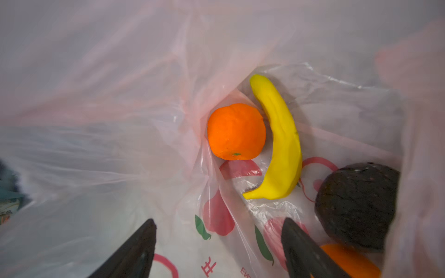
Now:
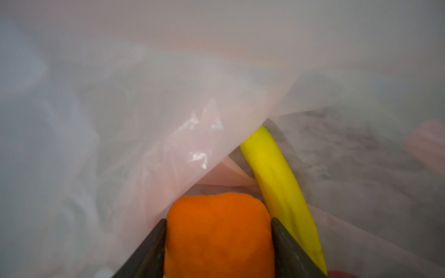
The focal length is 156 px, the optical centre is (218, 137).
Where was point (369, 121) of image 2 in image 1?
[337, 63]
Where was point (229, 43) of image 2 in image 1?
[246, 28]
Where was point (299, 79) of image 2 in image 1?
[292, 43]
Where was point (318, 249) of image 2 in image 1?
[288, 131]
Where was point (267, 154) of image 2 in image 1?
[263, 87]
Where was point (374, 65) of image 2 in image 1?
[345, 24]
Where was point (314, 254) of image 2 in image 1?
[285, 133]
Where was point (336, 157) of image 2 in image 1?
[313, 89]
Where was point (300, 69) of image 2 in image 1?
[293, 37]
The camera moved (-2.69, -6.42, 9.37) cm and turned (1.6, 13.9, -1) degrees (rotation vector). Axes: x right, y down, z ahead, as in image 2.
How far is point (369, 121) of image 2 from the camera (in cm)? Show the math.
In image 1: (337, 63)
Lens distortion: small, but non-square pixels can throw off triangulation
Estimated depth: about 12.7 cm
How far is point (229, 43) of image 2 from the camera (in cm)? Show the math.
In image 1: (246, 28)
Lens distortion: small, but non-square pixels can throw off triangulation
Estimated depth: about 17.0 cm
